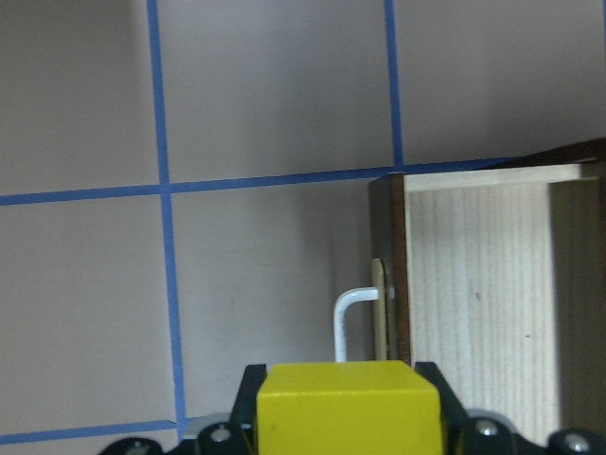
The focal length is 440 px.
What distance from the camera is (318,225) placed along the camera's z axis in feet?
1.498

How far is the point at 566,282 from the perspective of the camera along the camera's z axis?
0.358 metres

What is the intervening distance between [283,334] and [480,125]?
30.2cm

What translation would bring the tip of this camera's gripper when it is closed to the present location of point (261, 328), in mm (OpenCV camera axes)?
(-58, 45, 294)

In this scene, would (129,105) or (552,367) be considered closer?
(552,367)

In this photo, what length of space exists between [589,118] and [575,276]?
0.221 meters

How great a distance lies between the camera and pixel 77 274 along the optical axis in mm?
438

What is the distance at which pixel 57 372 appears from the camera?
43.9 centimetres

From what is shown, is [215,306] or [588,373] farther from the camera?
[215,306]

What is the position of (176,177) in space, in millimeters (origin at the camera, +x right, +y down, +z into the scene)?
(-130, -52, 444)

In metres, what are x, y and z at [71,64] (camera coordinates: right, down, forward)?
(-0.231, -0.162, 0.433)

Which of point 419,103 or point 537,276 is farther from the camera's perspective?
point 419,103

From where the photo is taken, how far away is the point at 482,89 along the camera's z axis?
1.528 feet

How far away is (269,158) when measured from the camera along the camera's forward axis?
0.451 meters

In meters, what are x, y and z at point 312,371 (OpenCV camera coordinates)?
(0.003, 0.051, 0.159)

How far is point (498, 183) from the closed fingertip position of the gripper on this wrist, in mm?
202

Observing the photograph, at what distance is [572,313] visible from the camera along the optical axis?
1.168 ft

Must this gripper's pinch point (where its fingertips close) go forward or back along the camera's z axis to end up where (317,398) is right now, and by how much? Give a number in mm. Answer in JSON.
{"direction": "back", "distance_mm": 26}

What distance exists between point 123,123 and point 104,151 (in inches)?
1.31

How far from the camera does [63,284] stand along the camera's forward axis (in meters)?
0.437

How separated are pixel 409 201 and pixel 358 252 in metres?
0.118

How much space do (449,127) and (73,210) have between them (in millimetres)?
393

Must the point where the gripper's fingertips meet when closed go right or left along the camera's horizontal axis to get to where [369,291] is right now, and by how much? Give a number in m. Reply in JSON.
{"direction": "right", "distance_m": 0.041}

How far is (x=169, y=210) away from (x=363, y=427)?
14.03 inches

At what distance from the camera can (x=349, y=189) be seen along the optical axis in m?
0.458
